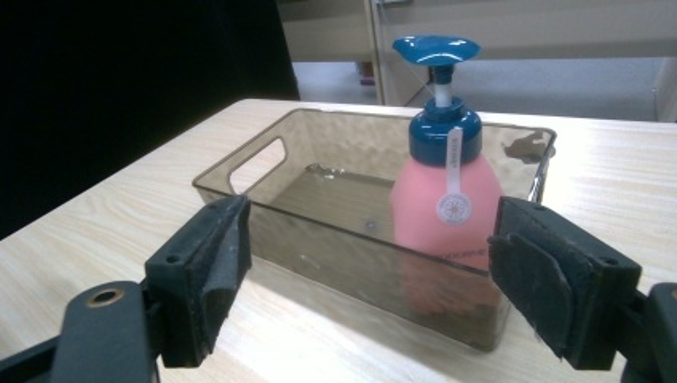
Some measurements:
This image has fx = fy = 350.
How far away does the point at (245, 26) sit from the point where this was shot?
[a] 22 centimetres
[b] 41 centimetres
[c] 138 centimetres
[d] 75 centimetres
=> c
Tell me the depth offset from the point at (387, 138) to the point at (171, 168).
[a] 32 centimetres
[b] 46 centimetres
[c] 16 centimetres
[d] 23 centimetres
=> c
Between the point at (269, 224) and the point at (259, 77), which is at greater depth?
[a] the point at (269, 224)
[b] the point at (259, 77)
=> b
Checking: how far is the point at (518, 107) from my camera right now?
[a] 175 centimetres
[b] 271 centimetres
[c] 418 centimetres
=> a
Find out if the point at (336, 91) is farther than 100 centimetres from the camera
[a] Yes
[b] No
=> a
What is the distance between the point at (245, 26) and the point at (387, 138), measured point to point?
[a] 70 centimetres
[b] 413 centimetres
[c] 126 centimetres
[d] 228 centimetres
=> c
